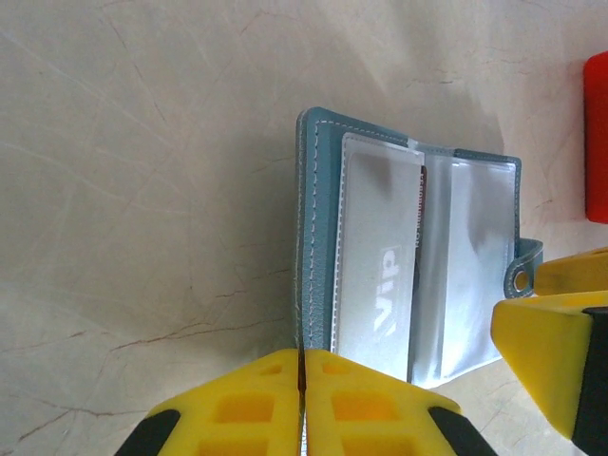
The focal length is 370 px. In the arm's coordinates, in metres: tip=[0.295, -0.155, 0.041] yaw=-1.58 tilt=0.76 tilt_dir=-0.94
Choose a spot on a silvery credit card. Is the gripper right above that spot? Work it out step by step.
Silvery credit card: pixel (383, 173)
Where the gripper would land: (253, 345)
Gap right in the picture ≈ 0.033 m
Gap up in the picture ≈ 0.051 m
Picture right, in the arm's axes = (cos(yaw), sin(yaw)) = (cos(-1.58), sin(-1.58)) = (-0.009, -1.000)
Picture up, in the arm's axes = (-sin(yaw), cos(yaw)) = (1.000, -0.009)
Move = gap right · picture right + gap up · picture up = 0.033 · (-0.009, -1.000) + 0.051 · (1.000, -0.009) = (0.051, -0.033) m
Goal = tip + move = (0.295, -0.155) + (0.051, -0.033) = (0.346, -0.188) m
Distance to move = √(0.051² + (-0.033)²) = 0.061 m
Lined up (within 0.02 m)? 0.061 ≥ 0.02, so no
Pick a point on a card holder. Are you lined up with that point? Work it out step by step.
Card holder: pixel (410, 249)
Where the gripper would land: (253, 345)
Gap right in the picture ≈ 0.053 m
Gap up in the picture ≈ 0.026 m
Picture right, in the arm's axes = (cos(yaw), sin(yaw)) = (cos(-1.58), sin(-1.58)) = (-0.009, -1.000)
Picture up, in the arm's axes = (-sin(yaw), cos(yaw)) = (1.000, -0.009)
Move = gap right · picture right + gap up · picture up = 0.053 · (-0.009, -1.000) + 0.026 · (1.000, -0.009) = (0.026, -0.053) m
Goal = tip + move = (0.295, -0.155) + (0.026, -0.053) = (0.321, -0.208) m
Distance to move = √(0.026² + (-0.053)²) = 0.059 m
Lined up (within 0.02 m)? 0.059 ≥ 0.02, so no
